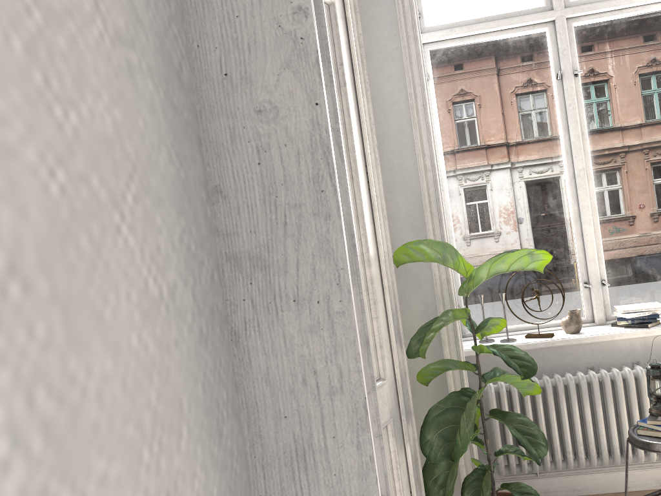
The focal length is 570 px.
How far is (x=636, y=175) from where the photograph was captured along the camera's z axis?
3.52m

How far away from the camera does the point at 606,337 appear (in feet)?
10.8

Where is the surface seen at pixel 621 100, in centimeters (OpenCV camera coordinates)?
(179, -94, 352)

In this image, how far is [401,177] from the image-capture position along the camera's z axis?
3.18m

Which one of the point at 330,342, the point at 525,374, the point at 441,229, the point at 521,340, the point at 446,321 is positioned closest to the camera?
the point at 330,342

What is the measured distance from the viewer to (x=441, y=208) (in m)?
3.15

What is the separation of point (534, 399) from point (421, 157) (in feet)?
5.00

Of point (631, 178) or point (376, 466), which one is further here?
point (631, 178)

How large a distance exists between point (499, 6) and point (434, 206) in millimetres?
1441

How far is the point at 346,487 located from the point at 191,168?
0.14 meters

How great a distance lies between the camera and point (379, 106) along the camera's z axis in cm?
318

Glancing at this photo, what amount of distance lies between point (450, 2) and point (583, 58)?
0.89 meters

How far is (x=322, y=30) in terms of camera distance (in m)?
1.30

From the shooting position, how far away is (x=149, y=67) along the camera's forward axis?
0.19m

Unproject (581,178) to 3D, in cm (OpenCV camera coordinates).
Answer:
(154, -46, 352)

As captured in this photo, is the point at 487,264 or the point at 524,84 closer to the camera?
the point at 487,264

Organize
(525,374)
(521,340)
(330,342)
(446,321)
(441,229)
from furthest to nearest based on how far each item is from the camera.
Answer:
(521,340)
(441,229)
(446,321)
(525,374)
(330,342)

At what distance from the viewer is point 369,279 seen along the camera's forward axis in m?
2.41

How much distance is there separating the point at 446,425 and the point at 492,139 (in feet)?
6.27

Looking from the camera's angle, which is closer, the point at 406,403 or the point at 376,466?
the point at 376,466

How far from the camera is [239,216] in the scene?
23 centimetres

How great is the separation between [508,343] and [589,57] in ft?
6.00

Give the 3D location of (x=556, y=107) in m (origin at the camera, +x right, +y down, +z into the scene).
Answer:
(1.41, -0.91, 3.57)
